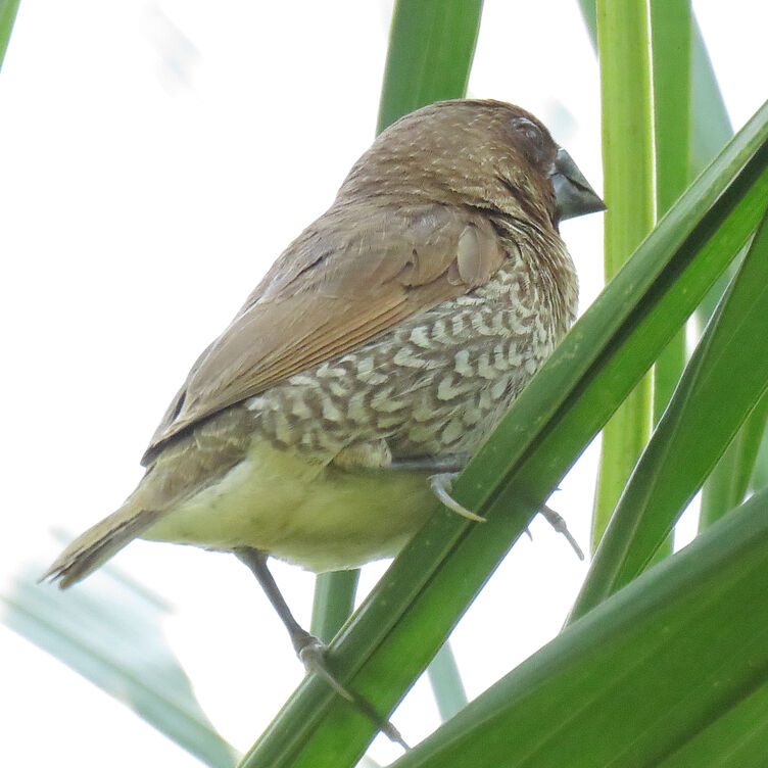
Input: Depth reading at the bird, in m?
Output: 0.229 meters, roughly.
